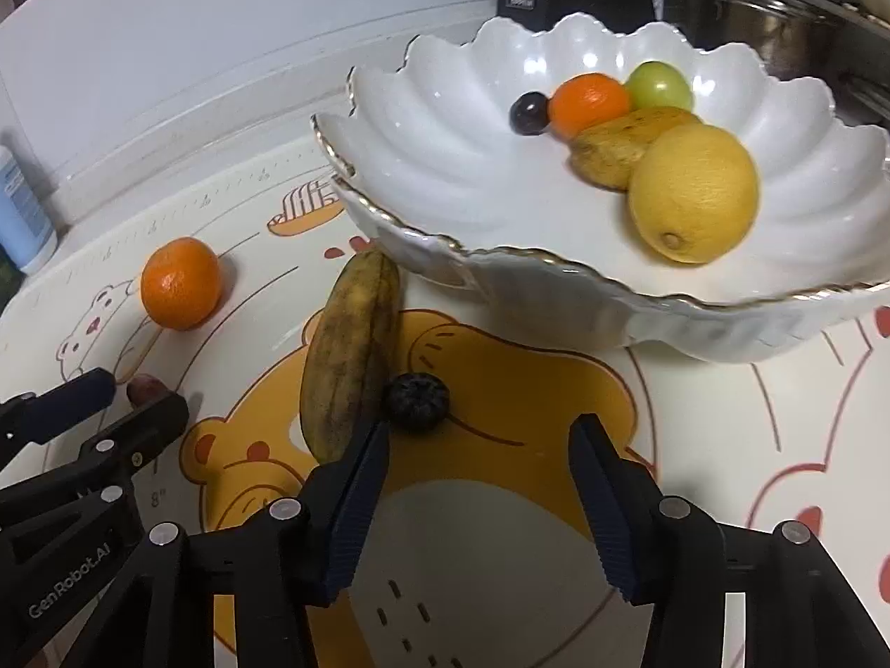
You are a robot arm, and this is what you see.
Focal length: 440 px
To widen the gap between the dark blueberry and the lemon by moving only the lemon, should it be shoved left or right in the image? Right
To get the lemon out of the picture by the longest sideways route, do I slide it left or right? Left
